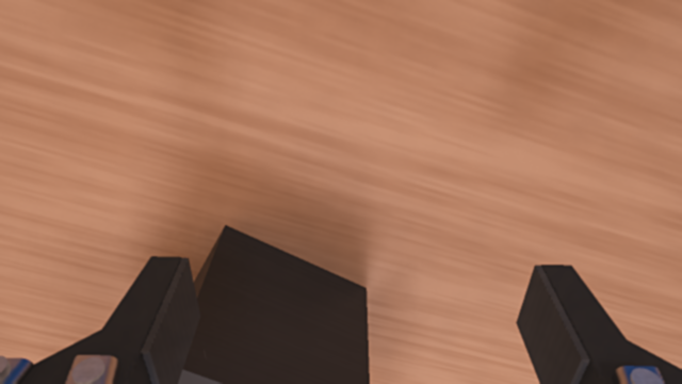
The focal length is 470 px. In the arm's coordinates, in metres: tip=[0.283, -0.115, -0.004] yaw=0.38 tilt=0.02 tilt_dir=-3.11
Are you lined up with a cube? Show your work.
Cube: at (275, 319)
Spot straight below the gripper: (358, 175)
Error right in the image ≈ -0.023 m
Error up in the image ≈ -0.032 m
Image right, in the arm's axes = (cos(yaw), sin(yaw)) = (cos(0.38), sin(0.38)) = (0.929, 0.371)
Image up, in the arm's axes = (-sin(yaw), cos(yaw)) = (-0.371, 0.929)
Move = error right × image right + error up × image up = -0.023 × (0.929, 0.371) + (-0.032) × (-0.371, 0.929) = (-0.009, -0.038) m
Target = tip + move = (0.283, -0.115) + (-0.009, -0.038) = (0.274, -0.153) m
Distance to move = √((-0.009)² + (-0.038)²) = 0.039 m
Lined up (within 0.02 m)? 0.039 ≥ 0.02, so no
